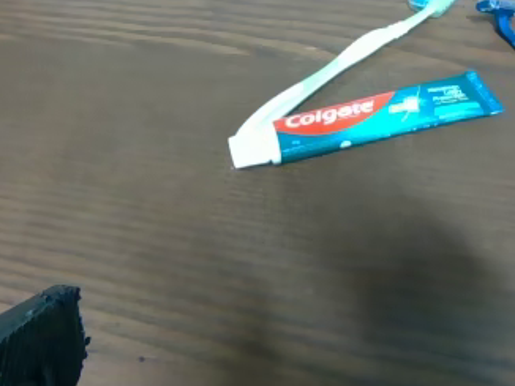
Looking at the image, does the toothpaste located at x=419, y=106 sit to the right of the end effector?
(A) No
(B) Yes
B
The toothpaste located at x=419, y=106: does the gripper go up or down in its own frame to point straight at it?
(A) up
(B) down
B
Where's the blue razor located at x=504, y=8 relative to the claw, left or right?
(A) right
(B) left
A
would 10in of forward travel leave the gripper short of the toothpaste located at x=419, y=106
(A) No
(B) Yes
A
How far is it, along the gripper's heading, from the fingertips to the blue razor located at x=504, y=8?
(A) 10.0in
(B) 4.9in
A
